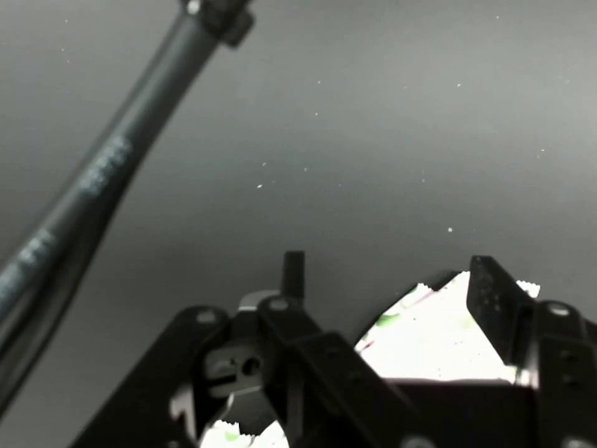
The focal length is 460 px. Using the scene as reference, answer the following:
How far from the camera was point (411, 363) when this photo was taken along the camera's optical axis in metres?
0.302

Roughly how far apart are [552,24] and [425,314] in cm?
19.1

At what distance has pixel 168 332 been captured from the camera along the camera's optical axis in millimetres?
109

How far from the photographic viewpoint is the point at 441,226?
287 millimetres

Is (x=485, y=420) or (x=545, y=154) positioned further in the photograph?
(x=545, y=154)

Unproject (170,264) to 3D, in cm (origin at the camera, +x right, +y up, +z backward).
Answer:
(-7.6, -2.4, -27.2)

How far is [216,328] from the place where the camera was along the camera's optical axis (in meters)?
0.111

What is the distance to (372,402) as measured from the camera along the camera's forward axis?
0.079 metres

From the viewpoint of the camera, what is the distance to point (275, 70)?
0.255 metres

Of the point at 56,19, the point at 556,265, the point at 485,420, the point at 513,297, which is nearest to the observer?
the point at 485,420

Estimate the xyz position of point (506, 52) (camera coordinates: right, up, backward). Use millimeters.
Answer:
(123, 101, -268)

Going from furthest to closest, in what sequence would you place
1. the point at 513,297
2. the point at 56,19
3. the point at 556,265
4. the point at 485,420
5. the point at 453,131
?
the point at 556,265 > the point at 453,131 > the point at 56,19 > the point at 513,297 > the point at 485,420

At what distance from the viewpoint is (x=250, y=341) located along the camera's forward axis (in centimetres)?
11.5

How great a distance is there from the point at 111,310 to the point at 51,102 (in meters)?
0.121

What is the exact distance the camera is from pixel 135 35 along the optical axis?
244mm

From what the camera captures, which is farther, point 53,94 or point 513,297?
point 53,94

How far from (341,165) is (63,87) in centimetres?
15.7

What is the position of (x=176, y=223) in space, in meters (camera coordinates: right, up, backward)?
(-0.071, 0.000, -0.267)

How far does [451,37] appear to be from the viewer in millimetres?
262

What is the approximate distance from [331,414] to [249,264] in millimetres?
197

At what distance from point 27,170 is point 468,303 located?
0.235m

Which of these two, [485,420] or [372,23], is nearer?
[485,420]

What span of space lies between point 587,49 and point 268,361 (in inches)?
10.95
